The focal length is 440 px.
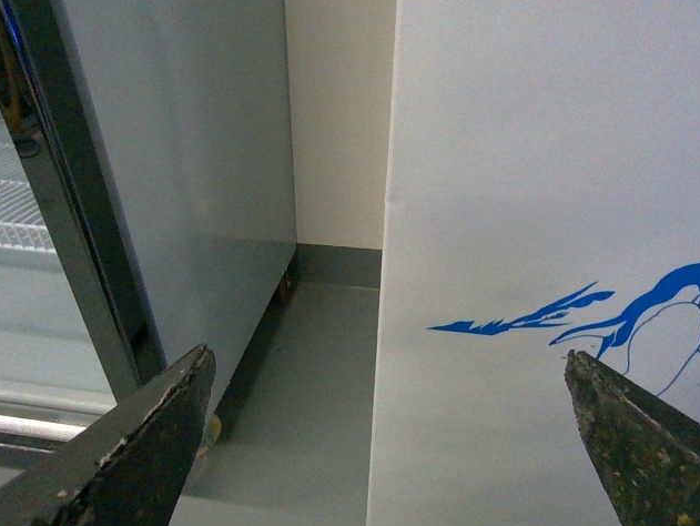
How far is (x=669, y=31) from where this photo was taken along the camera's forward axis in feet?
0.614

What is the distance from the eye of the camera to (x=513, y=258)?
0.836 ft

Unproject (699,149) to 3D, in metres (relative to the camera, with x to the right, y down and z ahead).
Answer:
(0.167, -0.054, 0.211)

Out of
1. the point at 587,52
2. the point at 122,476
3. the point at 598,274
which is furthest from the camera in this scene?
the point at 598,274

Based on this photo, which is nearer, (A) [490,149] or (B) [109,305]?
(A) [490,149]

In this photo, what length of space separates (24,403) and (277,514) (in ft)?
1.255

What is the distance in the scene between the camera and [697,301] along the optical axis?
254 mm

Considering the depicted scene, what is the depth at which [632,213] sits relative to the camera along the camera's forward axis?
232 mm

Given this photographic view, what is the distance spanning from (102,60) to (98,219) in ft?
0.395

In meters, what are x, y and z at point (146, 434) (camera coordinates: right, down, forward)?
(-0.033, 0.028, 0.072)

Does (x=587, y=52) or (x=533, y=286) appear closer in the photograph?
(x=587, y=52)

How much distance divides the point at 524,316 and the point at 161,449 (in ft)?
0.790

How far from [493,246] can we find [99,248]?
0.995ft

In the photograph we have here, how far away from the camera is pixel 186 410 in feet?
0.278

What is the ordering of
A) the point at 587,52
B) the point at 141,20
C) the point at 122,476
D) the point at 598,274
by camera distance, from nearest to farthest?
the point at 122,476 < the point at 587,52 < the point at 598,274 < the point at 141,20

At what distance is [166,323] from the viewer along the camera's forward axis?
1.517 feet

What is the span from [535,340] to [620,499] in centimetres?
20.9

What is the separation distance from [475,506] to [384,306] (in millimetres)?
234

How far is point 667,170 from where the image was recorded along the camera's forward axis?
0.218 metres

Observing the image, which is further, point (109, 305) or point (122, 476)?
point (109, 305)

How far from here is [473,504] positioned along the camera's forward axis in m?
0.386

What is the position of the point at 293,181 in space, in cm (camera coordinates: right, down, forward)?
(-11.3, -16.2, 88.5)

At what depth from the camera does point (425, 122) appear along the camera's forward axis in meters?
0.219
